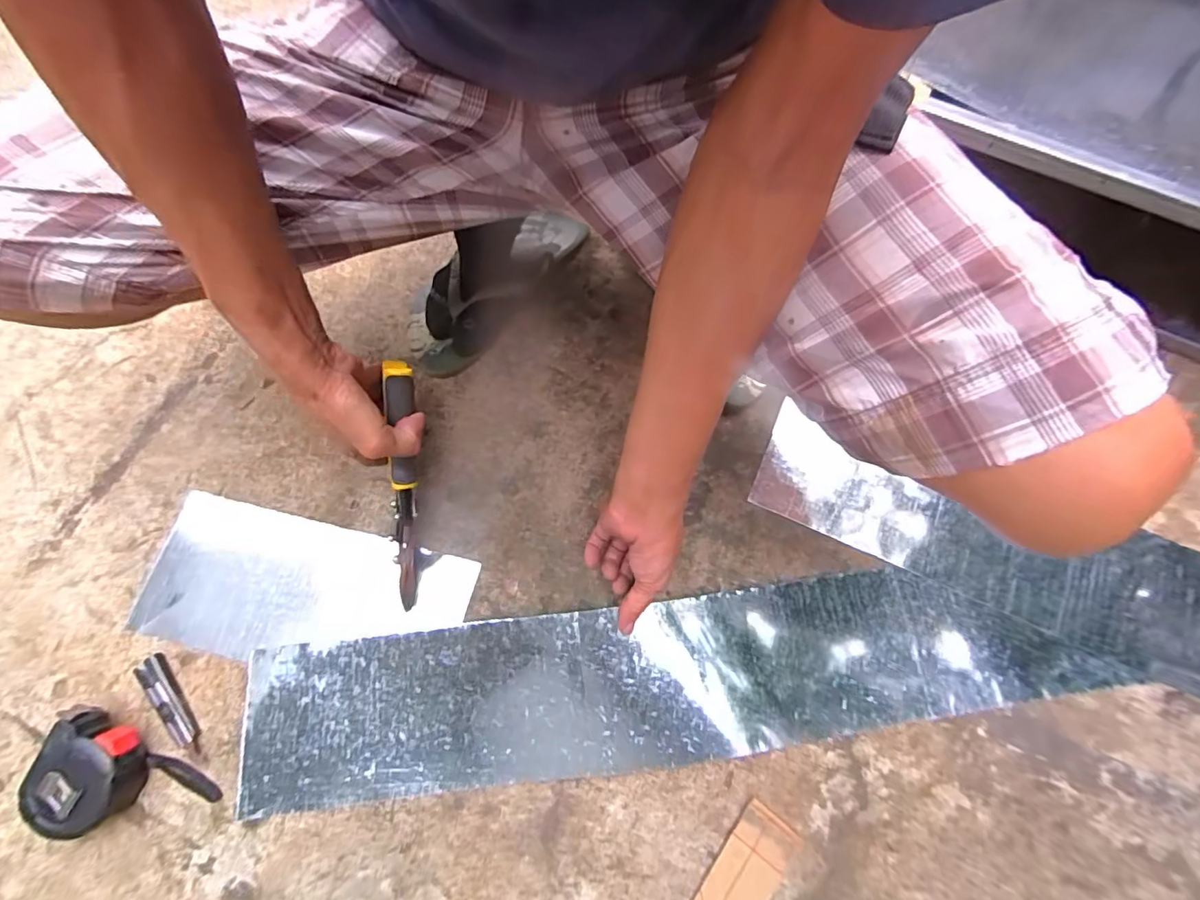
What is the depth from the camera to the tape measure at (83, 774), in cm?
42.9
